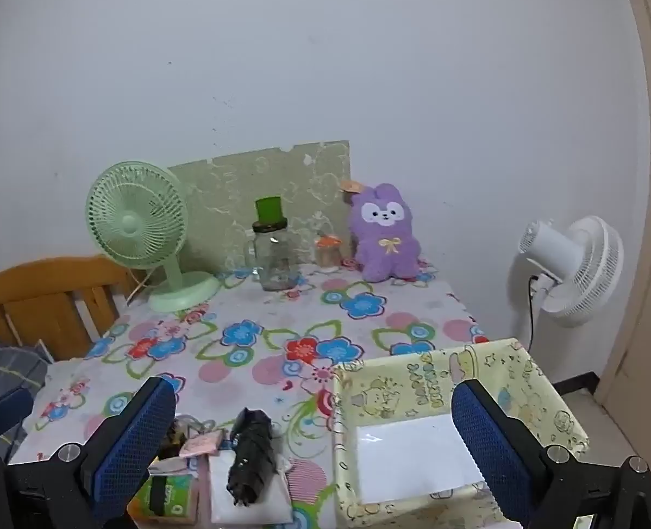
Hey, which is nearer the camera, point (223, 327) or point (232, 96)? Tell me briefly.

Should be point (223, 327).

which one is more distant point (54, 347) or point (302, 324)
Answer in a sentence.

Point (54, 347) is the more distant one.

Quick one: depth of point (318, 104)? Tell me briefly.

68.5 centimetres from the camera.

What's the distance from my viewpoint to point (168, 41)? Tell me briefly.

Looks like 59.6 centimetres.

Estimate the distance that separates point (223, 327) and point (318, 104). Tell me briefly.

Somewhere around 51.0 centimetres.

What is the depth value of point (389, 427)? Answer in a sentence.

The camera is 32.0 centimetres from point (389, 427).

